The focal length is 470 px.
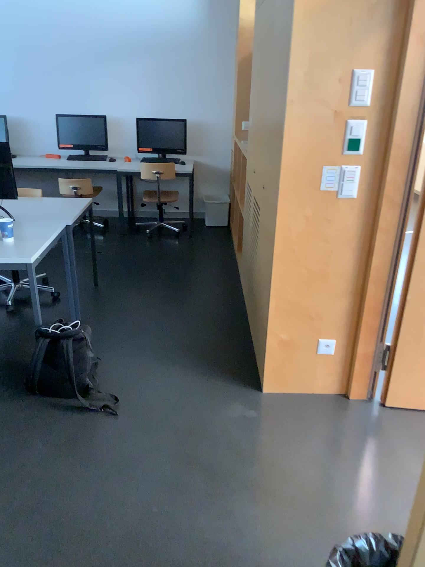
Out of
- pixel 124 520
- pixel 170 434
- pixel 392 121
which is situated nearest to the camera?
pixel 124 520

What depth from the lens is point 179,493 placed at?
1942mm

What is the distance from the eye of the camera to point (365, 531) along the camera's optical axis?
5.87 feet

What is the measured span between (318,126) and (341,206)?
0.38 m

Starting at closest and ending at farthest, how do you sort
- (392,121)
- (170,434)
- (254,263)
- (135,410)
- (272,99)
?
(392,121)
(170,434)
(135,410)
(272,99)
(254,263)

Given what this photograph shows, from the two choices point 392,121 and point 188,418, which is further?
point 188,418

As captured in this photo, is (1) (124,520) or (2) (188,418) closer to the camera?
(1) (124,520)

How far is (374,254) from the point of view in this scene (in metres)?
2.27

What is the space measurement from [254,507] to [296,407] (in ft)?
2.31

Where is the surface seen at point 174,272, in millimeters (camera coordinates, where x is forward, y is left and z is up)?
(4258, 332, 44)

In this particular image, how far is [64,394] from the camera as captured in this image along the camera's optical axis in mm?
2477

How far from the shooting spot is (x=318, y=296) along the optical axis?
2400 millimetres

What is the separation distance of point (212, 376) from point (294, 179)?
4.06 feet

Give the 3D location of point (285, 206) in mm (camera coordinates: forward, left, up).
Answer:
(2229, -350, 337)

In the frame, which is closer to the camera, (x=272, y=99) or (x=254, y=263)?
(x=272, y=99)

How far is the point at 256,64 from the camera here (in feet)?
10.1

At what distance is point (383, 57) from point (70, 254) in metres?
2.74

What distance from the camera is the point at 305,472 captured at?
2.07 m

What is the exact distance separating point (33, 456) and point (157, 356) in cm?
99

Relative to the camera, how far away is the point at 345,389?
8.45 feet

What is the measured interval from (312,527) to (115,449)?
92cm

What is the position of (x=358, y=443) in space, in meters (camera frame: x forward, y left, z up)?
(2.25, -0.70, -0.79)

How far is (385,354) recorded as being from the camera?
2.47 m
